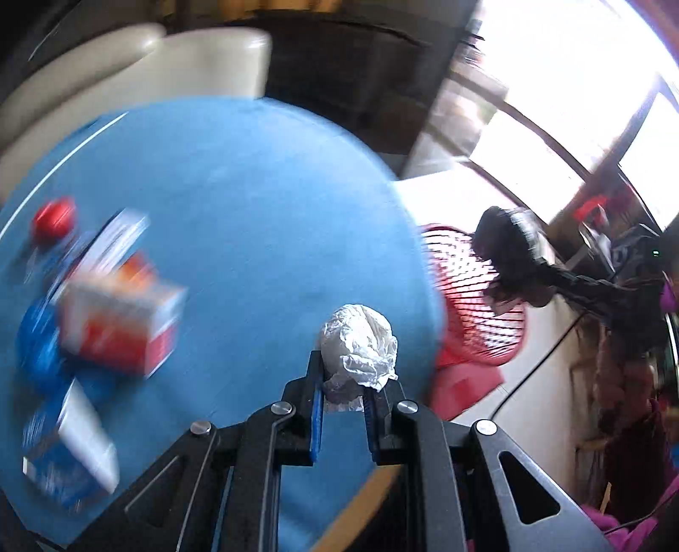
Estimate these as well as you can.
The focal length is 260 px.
Is pixel (362, 328) nearer the camera than pixel (152, 204), or is it the reverse?
Answer: pixel (362, 328)
I'd like to know the distance between pixel (362, 328) and pixel (372, 81). Measure in centimeters.
Answer: 190.5 cm
What is the distance between pixel (152, 204) and pixel (514, 192), measured point to point (centimeters)?
Answer: 272.7 cm
How far does the camera sit from pixel (514, 188) (centimeters)?
Answer: 196.2 cm
